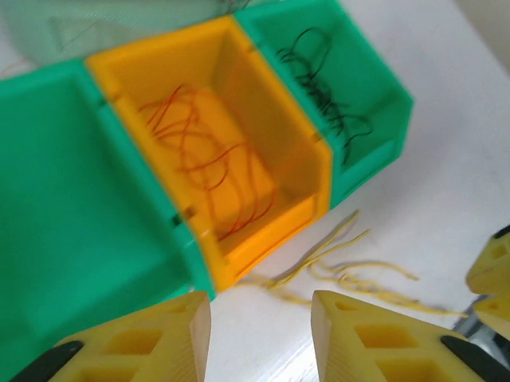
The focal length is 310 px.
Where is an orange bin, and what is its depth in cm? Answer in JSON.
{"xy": [233, 149], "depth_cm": 29.8}
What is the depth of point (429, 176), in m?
0.38
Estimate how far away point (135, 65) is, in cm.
22.0
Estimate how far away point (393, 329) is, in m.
0.07
